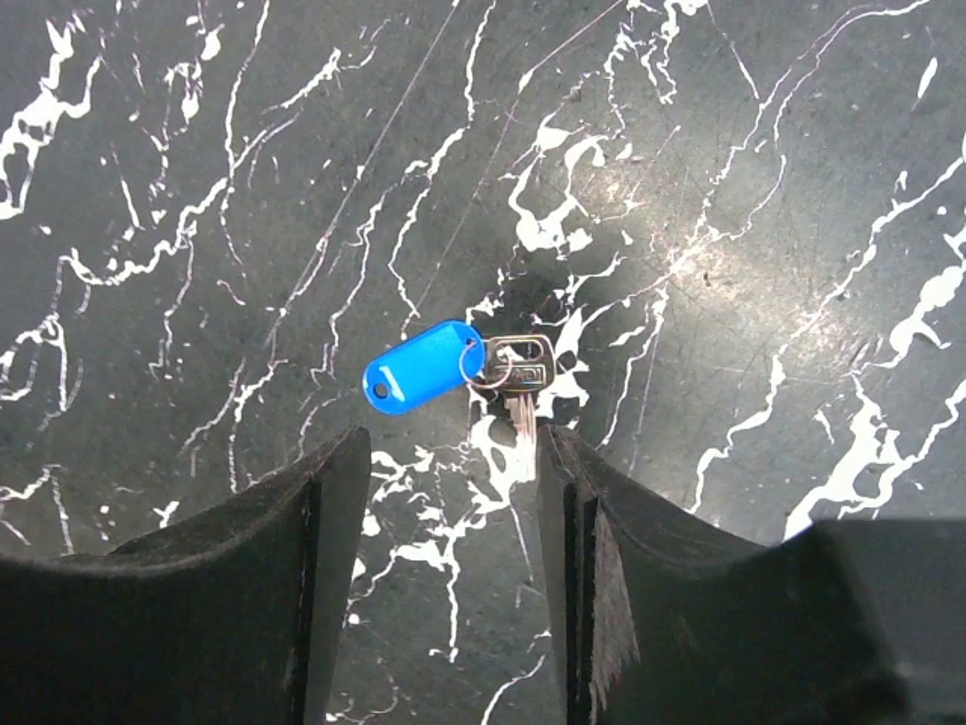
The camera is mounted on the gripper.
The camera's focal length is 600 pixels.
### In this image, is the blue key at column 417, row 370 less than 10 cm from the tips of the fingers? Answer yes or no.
Yes.

